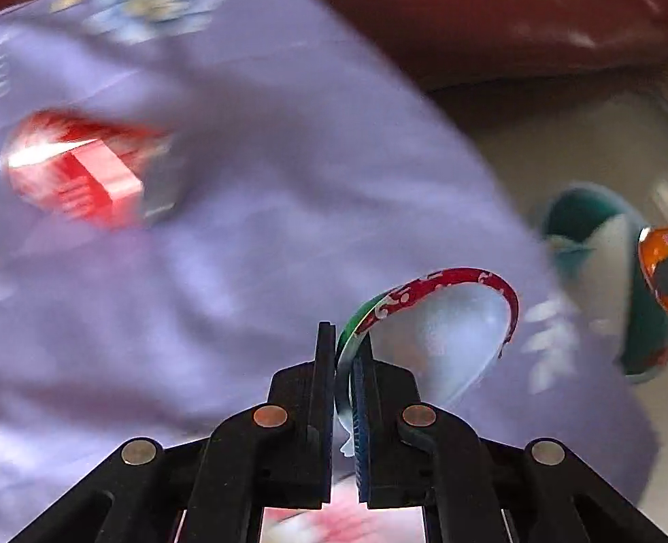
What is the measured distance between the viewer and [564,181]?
41.42 inches

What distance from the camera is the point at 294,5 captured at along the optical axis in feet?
1.145

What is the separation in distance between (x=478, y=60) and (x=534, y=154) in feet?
1.838

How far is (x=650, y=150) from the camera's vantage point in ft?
4.255

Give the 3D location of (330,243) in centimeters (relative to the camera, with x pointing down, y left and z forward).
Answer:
(-1.6, 0.2, 24.3)

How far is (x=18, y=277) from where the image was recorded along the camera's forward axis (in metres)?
0.195

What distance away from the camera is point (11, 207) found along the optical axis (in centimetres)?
20.9

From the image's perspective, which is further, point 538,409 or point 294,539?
point 538,409

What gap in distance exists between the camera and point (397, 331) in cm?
11.7

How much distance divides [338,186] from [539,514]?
23.1cm

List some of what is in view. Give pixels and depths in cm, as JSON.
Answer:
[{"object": "teal bin", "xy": [589, 218], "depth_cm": 44.0}, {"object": "purple tablecloth", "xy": [147, 334], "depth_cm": 20.1}, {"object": "red can", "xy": [92, 177], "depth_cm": 18.4}]

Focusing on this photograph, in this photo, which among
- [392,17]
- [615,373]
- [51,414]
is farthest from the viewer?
[392,17]

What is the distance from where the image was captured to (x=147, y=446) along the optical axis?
2.61 inches

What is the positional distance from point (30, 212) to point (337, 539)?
0.255 meters

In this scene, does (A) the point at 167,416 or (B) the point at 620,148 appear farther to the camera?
(B) the point at 620,148

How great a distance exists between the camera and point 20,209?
0.210 meters

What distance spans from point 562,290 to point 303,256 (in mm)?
178

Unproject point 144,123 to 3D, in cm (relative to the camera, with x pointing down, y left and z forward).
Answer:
(-9.9, 13.1, 25.4)
